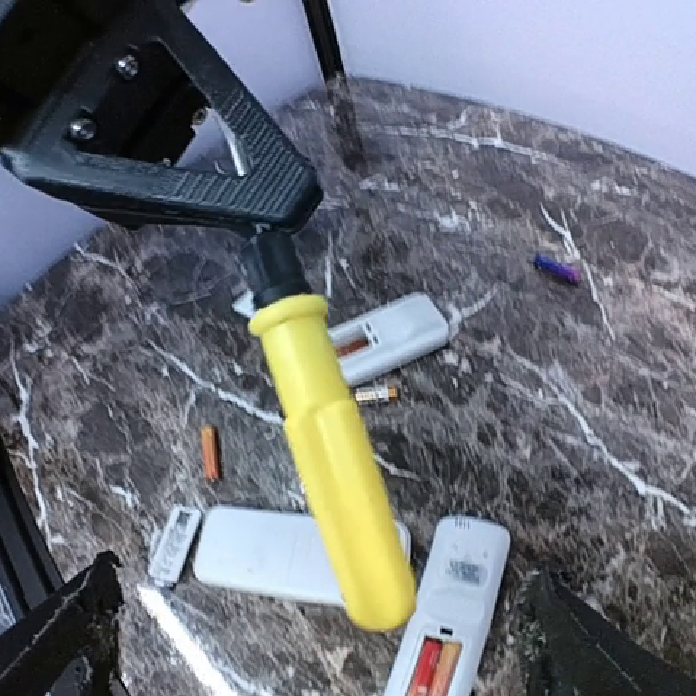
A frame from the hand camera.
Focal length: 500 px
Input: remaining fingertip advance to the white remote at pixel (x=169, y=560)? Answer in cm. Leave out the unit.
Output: 15
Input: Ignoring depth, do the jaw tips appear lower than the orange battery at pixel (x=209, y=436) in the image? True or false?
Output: true
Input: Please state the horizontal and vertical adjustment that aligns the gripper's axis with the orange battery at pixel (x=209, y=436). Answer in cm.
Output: 8 to the left and 13 down
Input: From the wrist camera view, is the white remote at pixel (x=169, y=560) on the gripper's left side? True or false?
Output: true
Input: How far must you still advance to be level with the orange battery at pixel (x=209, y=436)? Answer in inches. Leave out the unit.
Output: 9
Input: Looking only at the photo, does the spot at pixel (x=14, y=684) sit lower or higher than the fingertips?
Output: lower
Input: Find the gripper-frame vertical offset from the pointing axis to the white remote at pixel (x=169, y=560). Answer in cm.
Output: 17 down
